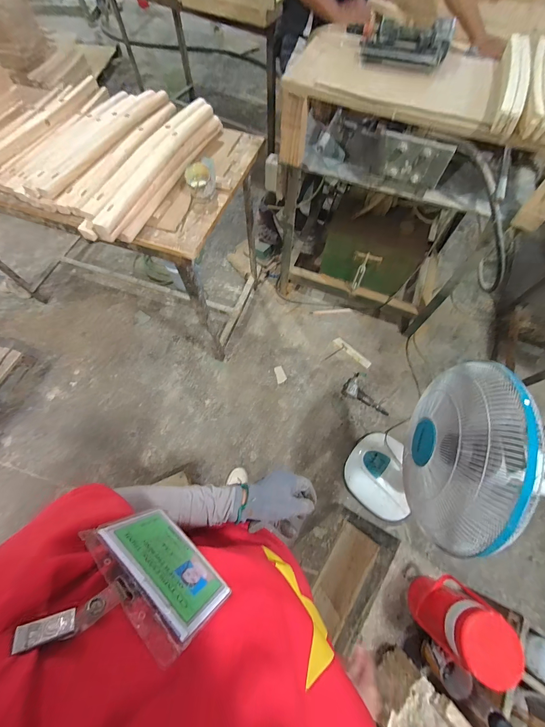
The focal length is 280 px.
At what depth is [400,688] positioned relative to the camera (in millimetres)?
530

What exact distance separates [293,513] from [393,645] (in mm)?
542

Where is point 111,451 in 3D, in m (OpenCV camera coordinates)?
(-0.816, 0.447, 1.391)

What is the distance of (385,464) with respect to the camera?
1276 millimetres

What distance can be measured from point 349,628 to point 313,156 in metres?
1.434

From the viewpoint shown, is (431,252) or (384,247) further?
(431,252)

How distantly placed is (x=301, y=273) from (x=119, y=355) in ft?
3.722

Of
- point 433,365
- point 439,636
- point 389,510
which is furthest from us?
point 433,365

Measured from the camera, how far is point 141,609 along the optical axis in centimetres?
16.8

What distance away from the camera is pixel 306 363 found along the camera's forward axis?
5.125 feet

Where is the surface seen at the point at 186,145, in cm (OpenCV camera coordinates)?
(-28.5, -72.0, 93.6)

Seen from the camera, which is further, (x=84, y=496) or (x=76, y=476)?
(x=76, y=476)

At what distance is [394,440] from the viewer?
4.526 feet

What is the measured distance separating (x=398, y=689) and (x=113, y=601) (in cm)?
70.8

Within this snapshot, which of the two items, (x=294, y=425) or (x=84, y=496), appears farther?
(x=294, y=425)

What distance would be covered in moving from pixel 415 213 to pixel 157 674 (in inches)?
61.66

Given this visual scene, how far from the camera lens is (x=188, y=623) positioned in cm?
17.7

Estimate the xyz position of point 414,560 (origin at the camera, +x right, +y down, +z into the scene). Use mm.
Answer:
(361, 504, 697)

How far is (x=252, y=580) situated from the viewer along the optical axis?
242 mm

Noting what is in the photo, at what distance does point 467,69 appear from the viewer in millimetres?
804

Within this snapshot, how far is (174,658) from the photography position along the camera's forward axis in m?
0.158

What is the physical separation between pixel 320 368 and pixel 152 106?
4.353 feet

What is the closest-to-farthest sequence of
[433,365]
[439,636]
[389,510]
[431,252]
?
1. [439,636]
2. [389,510]
3. [433,365]
4. [431,252]
